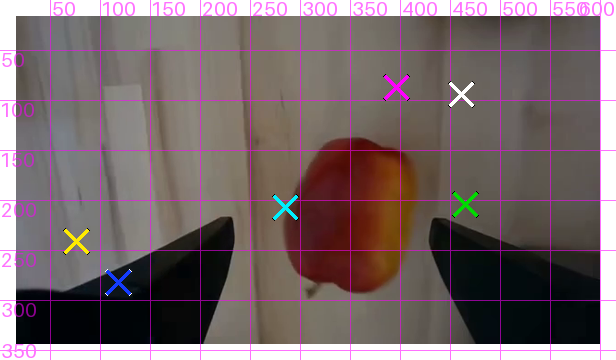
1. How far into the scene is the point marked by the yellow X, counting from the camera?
30.4 centimetres
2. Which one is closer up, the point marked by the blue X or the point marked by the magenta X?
The point marked by the blue X
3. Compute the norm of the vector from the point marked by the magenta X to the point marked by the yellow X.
34.3 centimetres
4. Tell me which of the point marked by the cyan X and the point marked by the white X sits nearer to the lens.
The point marked by the white X
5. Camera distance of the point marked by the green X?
20.7 centimetres
